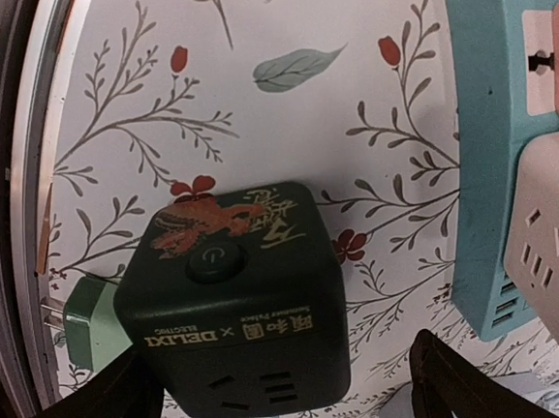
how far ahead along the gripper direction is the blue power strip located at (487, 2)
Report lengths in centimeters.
~2.9 cm

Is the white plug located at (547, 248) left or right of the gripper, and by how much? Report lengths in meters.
0.077 m right

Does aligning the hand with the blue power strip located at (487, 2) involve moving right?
Yes

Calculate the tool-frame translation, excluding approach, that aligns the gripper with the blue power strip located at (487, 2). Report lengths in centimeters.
6.1 cm right, then 10.5 cm up

